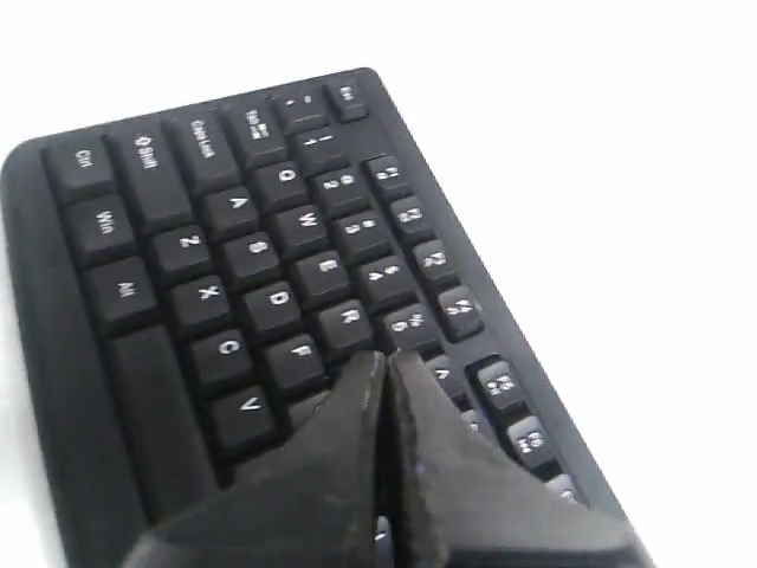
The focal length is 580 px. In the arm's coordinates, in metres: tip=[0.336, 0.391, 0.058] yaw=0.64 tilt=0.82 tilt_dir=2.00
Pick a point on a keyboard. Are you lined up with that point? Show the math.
Keyboard: pixel (208, 253)
Spot straight below the gripper: (326, 463)
Offset right in the picture ≈ -0.044 m
Offset up in the picture ≈ 0.060 m
Picture right, in the arm's axes = (cos(yaw), sin(yaw)) = (cos(0.64), sin(0.64)) = (0.802, 0.597)
Picture up, in the arm's axes = (-sin(yaw), cos(yaw)) = (-0.597, 0.802)
Move = offset right × picture right + offset up × picture up = -0.044 × (0.802, 0.597) + 0.060 × (-0.597, 0.802) = (-0.071, 0.022) m
New position = tip + move = (0.336, 0.391) + (-0.071, 0.022) = (0.265, 0.413) m
Length of the move = √((-0.071)² + 0.022²) = 0.074 m
Lined up (within 0.02 m)? 0.074 ≥ 0.02, so no
